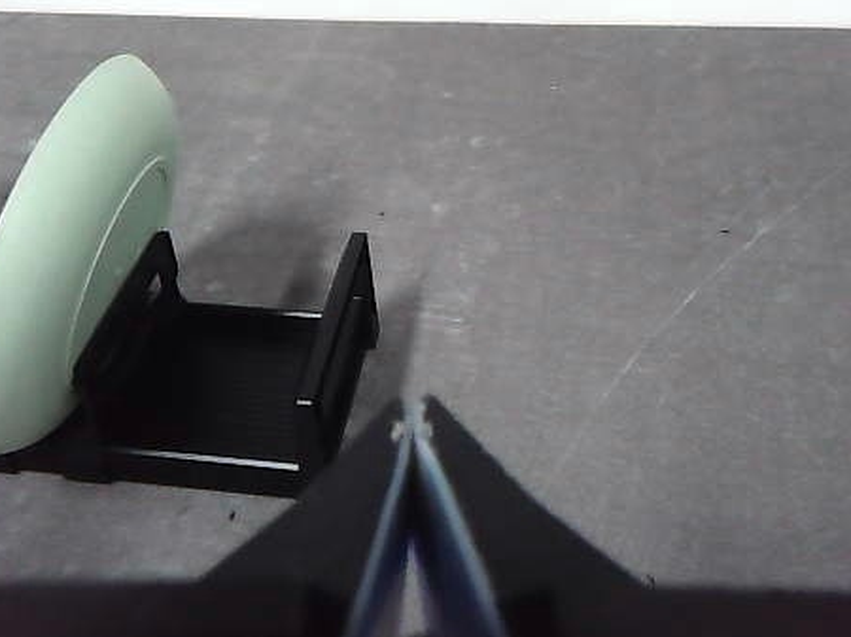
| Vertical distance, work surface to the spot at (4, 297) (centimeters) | 15 |
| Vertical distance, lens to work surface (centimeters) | 36 |
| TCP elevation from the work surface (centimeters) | 26 |
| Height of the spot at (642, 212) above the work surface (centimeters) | 0 |
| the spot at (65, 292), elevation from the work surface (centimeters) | 13 |
